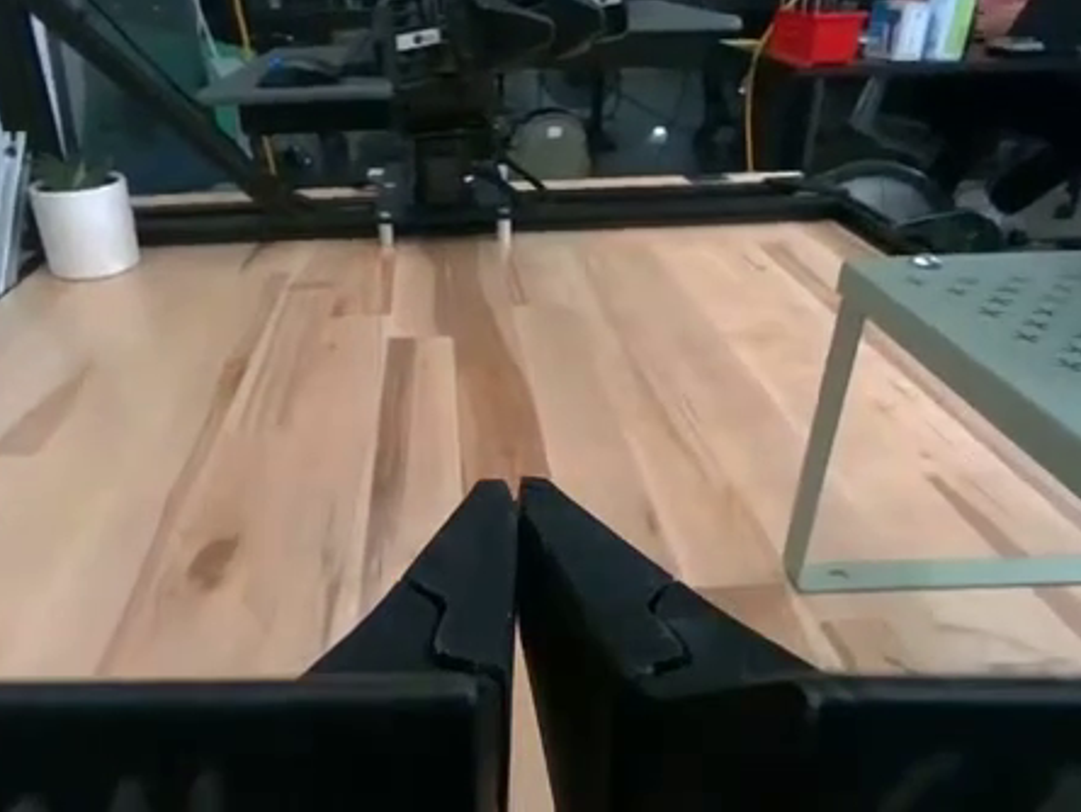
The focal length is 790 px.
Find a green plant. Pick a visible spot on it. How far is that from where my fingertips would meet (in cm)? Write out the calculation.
Where the fingertips would meet: pixel (515, 510), depth ≈ 10.9 cm
Green plant: pixel (66, 176), depth ≈ 65.9 cm
Ahead = object depth - fingertip depth = 65.9 - 10.9 = 55.0 cm
Right of the fingertips ≈ -32.5 cm
Down from the fingertips ≈ -18.7 cm
Straight-line distance = √(ahead² + right² + down²) = √(55.0² + (-32.5)² + (-18.7)²) = 66.6 cm
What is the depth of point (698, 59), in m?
1.17
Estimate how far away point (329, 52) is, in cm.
128.9
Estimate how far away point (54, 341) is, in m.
0.56
